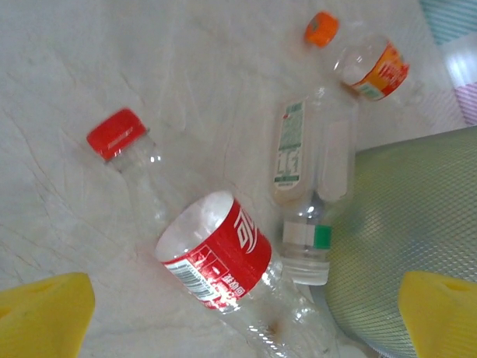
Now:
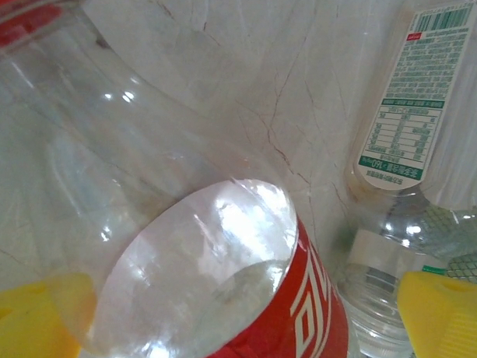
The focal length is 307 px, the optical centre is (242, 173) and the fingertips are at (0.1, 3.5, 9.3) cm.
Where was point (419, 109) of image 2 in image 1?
[292, 148]
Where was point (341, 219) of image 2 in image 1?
[276, 219]
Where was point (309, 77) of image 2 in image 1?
[239, 143]
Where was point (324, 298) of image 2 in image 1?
[251, 228]
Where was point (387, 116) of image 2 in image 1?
[281, 155]
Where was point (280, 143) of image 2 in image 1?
[231, 178]
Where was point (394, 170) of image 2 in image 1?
[288, 179]
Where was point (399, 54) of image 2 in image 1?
[281, 125]
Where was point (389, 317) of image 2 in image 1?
[310, 258]
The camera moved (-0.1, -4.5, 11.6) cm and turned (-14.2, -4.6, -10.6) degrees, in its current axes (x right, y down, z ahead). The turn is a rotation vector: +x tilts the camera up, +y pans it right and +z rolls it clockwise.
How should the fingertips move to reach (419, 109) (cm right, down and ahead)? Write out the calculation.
Same point in image 1: (292, 148)
Lens distortion: small
Without the rotation = (292, 148) rotated by (14.2, 4.6, 10.6) degrees = (332, 80)
Shift in x = 332 - 419 = -87 px
Pixels from centre = 332 - 242 = 90 px
Depth = (focal length * move right - pixels from centre * move ahead) / shift = (307 * (-0.1) - 90 * 11.6) / (-87) = (-30.7 - 1044) / (-87) = -1074.7 / (-87) = 12.4 cm
Right of the camera = (x - centre x) * depth / focal length = (419 - 242) * 12.4 / 307 = 7.1 cm
Down from the camera = (y - centre y) * depth / focal length = (109 - 173) * 12.4 / 307 = -2.6 cm
Offset = (right, down, depth) - fingertips = (7.1, -2.6, 12.4) - (0.1, 3.5, 9.3) = (7.0, -6.1, 3.1) cm
Between the fingers? no
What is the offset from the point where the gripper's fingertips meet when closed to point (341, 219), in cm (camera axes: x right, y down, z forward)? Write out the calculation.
Same point in image 1: (276, 219)
Lens distortion: small
Without the rotation = (276, 219) rotated by (14.2, 4.6, 10.6) degrees = (299, 151)
Shift in y = 151 - 219 = -68 px
Pixels from centre = 151 - 173 = -22 px
Depth = (focal length * move down - pixels from centre * move ahead) / shift = (307 * (-4.5) - (-22) * 11.6) / (-68) = (-1381.5 - (-255.2)) / (-68) = -1126.3 / (-68) = 16.6 cm
Right of the camera = (x - centre x) * depth / focal length = (341 - 242) * 16.6 / 307 = 5.4 cm
Down from the camera = (y - centre y) * depth / focal length = (219 - 173) * 16.6 / 307 = 2.5 cm
Offset = (right, down, depth) - fingertips = (5.4, 2.5, 16.6) - (0.1, 3.5, 9.3) = (5.3, -1.0, 7.3) cm
Between the fingers? no
